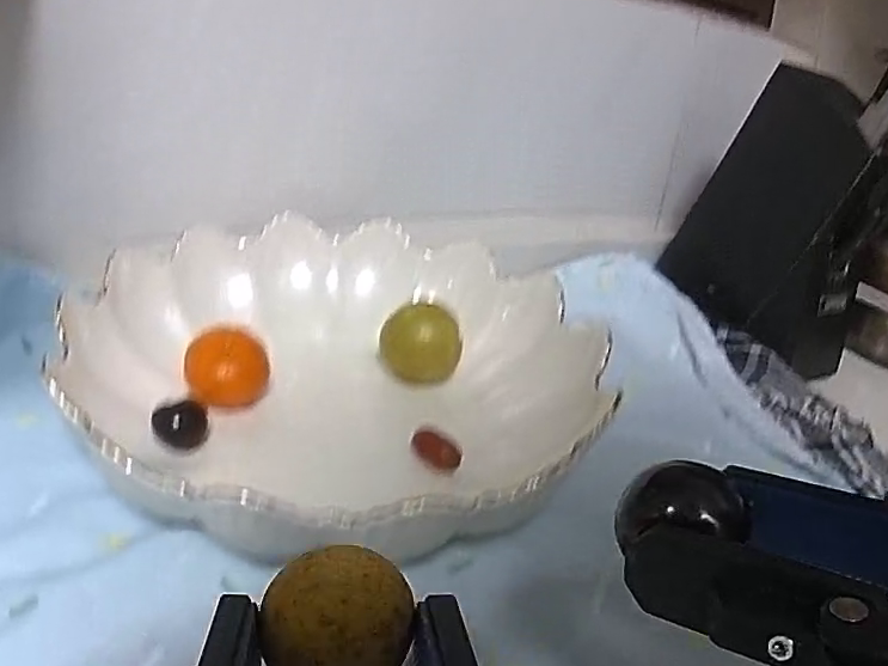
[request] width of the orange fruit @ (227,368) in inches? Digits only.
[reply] 1.8
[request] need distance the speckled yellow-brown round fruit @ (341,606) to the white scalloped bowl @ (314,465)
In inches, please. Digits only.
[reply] 10.1
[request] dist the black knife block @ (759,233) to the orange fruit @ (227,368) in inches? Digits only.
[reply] 16.0
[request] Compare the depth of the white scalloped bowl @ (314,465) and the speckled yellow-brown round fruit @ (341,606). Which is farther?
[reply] white scalloped bowl
